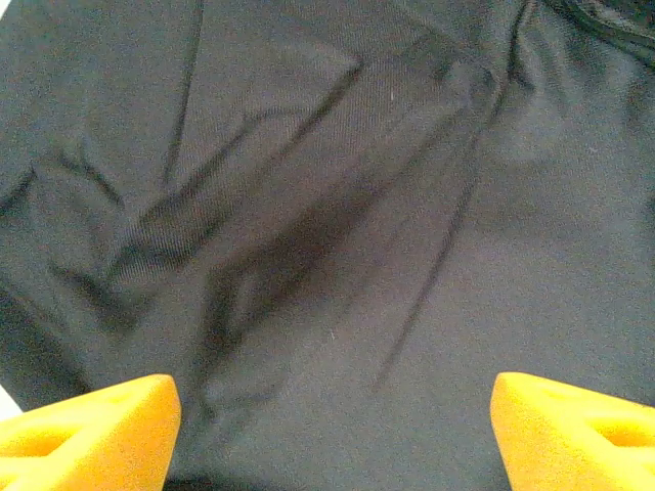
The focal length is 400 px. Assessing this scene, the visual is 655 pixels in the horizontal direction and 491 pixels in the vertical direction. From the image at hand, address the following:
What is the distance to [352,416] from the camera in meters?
0.200

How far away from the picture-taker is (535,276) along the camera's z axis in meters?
0.206

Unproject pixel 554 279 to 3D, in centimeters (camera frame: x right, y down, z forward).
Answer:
(11.6, 1.8, 20.5)

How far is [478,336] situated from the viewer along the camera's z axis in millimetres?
204

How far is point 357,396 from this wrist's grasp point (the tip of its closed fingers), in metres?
0.117

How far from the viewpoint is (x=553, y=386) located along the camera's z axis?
8.3 cm

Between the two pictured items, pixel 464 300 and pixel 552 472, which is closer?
pixel 552 472

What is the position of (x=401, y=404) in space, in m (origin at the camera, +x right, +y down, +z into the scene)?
(0.037, 0.080, 0.201)

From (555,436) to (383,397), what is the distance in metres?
0.141

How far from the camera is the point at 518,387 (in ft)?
0.270

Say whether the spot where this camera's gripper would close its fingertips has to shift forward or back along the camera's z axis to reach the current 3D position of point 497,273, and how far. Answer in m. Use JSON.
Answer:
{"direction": "forward", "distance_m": 0.115}

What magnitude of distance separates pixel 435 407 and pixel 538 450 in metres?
0.135

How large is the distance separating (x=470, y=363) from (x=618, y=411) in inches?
5.39

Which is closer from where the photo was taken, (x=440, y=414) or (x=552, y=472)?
(x=552, y=472)

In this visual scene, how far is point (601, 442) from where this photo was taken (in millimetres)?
62

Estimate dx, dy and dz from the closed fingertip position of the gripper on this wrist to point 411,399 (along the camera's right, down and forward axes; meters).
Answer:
(0.041, 0.043, 0.108)

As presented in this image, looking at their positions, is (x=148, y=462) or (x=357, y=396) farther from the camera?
(x=357, y=396)

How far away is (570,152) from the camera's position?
212 millimetres

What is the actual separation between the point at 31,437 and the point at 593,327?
0.743 feet

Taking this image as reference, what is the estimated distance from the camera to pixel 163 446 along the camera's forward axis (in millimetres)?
88

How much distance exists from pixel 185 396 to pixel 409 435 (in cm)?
11.2

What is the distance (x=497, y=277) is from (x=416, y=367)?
0.206 ft

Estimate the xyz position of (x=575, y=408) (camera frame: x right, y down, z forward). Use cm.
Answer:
(4.5, 3.0, 7.2)

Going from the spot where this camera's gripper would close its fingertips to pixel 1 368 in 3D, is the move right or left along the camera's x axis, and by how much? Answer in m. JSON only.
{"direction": "left", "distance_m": 0.163}

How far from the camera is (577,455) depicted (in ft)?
0.207
